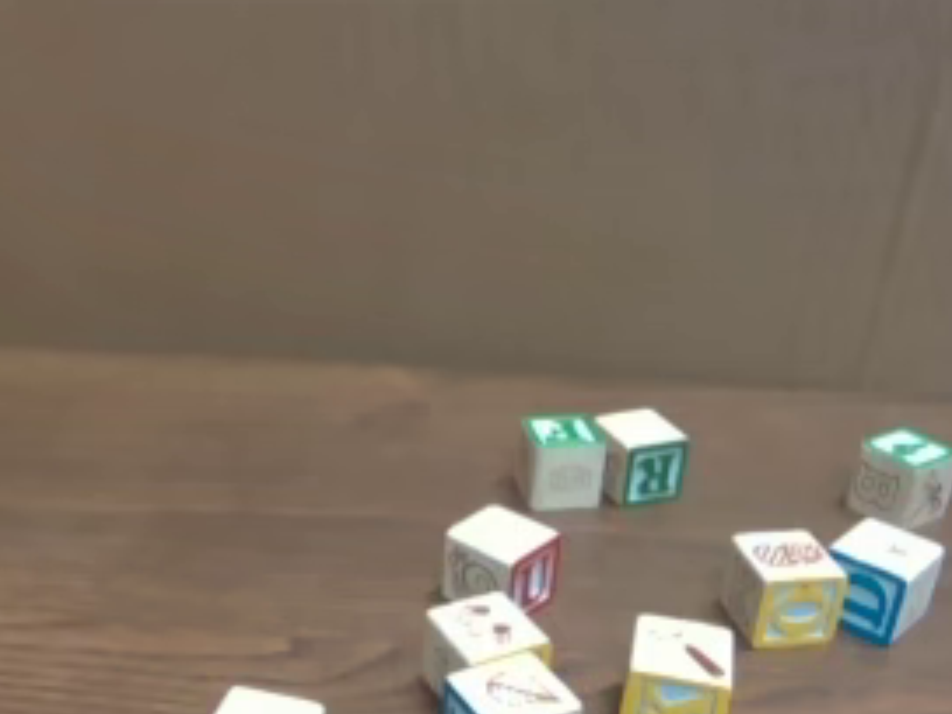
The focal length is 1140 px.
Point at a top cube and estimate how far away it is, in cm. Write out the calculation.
Position in the image: (904, 470)
Edges: (860, 462), (950, 492)
Span in the image = √((950 - 860)² + (492 - 462)²) = 95 px
True span ≈ 3.7 cm
Depth = focal length · true span / span in the image = 1140 · 3.7 / 95 = 44.4 cm
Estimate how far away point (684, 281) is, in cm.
59.1
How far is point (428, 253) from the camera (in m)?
0.614
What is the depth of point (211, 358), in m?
0.640
